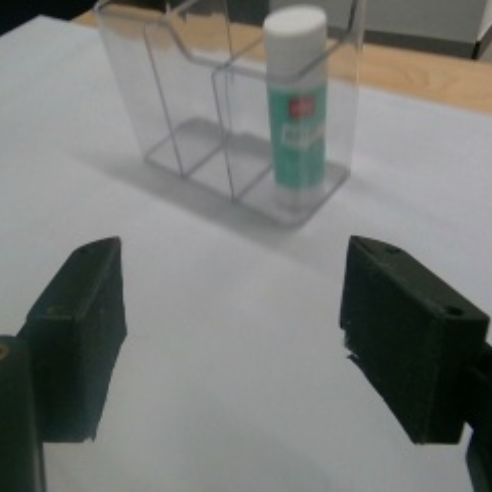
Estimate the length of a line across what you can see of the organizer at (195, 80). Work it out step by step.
Physical size ≈ 13.3 cm
Opposite edges: (128, 112), (355, 112)
Size in the image = 355 − 128 = 227 px
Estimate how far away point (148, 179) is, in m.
0.292
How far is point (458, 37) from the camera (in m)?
1.360
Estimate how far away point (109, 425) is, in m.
0.185
